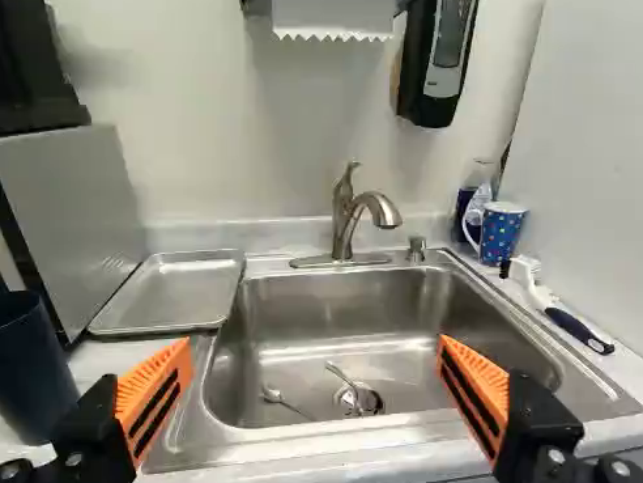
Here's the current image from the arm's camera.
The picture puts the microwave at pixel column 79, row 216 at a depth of 51 centimetres.
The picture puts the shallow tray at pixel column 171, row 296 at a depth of 65 centimetres.
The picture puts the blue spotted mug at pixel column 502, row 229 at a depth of 75 centimetres.
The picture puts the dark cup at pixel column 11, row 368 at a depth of 29 centimetres.
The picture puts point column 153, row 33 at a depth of 67 centimetres.
